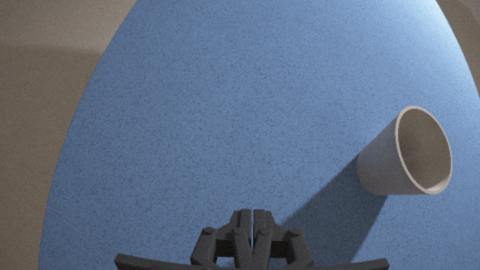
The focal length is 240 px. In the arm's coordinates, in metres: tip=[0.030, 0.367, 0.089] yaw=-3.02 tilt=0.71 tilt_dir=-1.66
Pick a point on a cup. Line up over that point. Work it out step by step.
Cup: pixel (417, 155)
Going straight down, the gripper lands at: (238, 220)
Offset right in the image ≈ 0.185 m
Offset up in the image ≈ 0.059 m
Image right, in the arm's axes = (cos(yaw), sin(yaw)) = (cos(-3.02), sin(-3.02)) = (-0.993, -0.121)
Image up, in the arm's axes = (-sin(yaw), cos(yaw)) = (0.121, -0.993)
Move = offset right × image right + offset up × image up = 0.185 × (-0.993, -0.121) + 0.059 × (0.121, -0.993) = (-0.177, -0.081) m
New position = tip + move = (0.030, 0.367) + (-0.177, -0.081) = (-0.147, 0.286) m
Distance to move = √((-0.177)² + (-0.081)²) = 0.195 m
Already lined up (within 0.02 m)? 0.195 ≥ 0.02, so no
